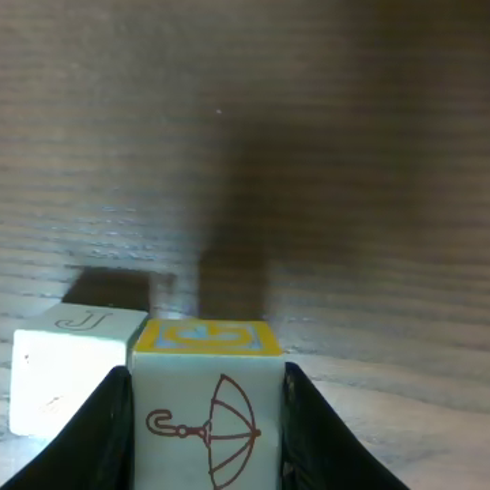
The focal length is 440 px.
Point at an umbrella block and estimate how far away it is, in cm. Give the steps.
Pixel: (207, 368)
Endpoints: (134, 404), (281, 404)
Size in pixels = 281 - 134 = 147 px
Real size ≈ 2.8 cm
Depth = focal length · real size / size in pixels = 440 · 2.8 / 147 = 8.4 cm
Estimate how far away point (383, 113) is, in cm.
13.0
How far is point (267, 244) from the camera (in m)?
0.136
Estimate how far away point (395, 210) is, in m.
0.132
